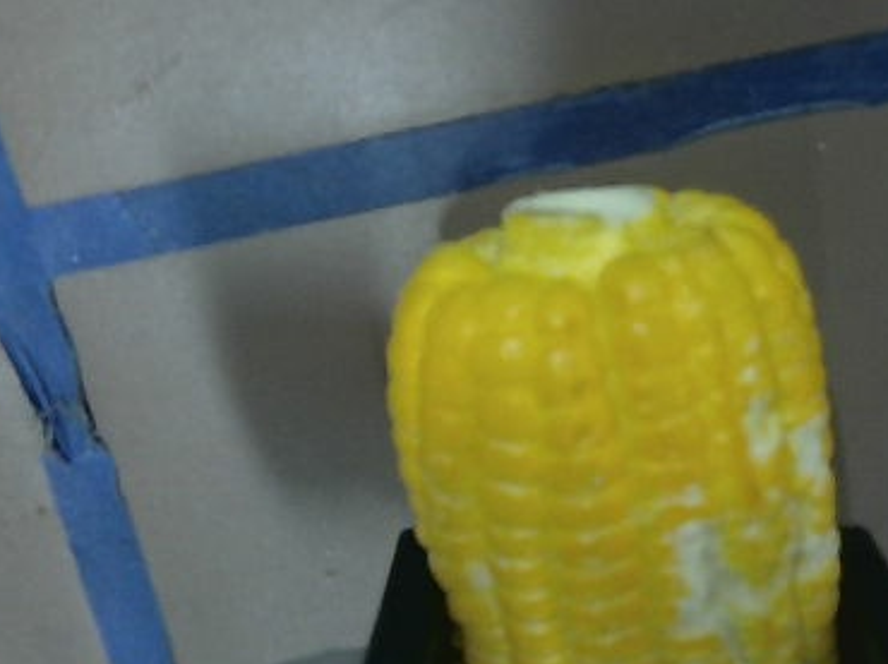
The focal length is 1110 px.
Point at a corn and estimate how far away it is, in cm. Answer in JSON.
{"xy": [610, 375], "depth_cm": 12.3}
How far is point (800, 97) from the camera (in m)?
0.158
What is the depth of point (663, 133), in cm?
15.9
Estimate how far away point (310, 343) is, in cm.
16.5
